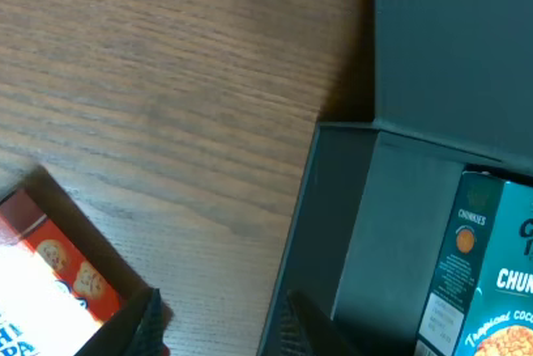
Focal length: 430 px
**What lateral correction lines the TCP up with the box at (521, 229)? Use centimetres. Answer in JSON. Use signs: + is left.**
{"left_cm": -19.7}

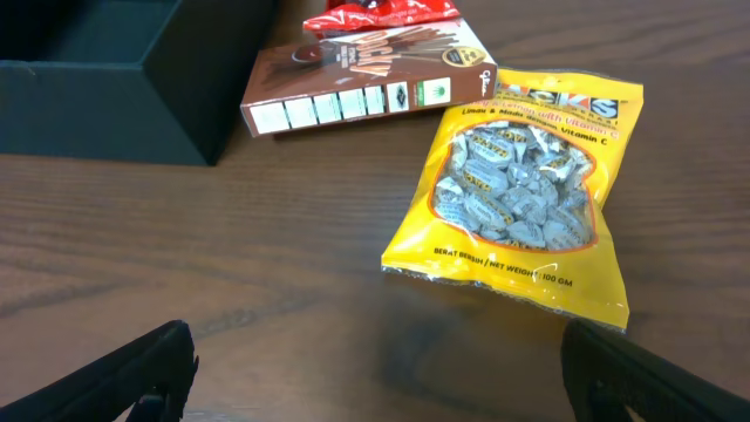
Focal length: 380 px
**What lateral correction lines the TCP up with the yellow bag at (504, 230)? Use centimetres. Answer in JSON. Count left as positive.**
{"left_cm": -6.2}

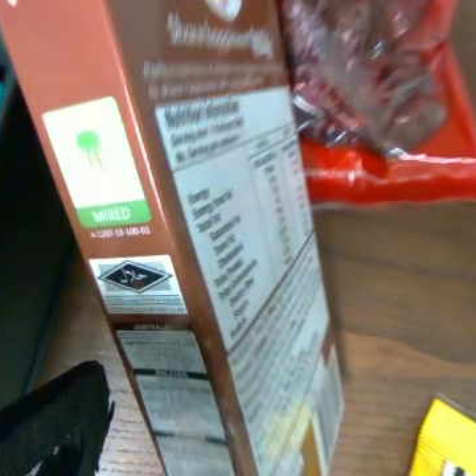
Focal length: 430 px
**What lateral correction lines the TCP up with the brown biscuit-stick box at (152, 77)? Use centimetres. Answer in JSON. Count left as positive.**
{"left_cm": 2.1}

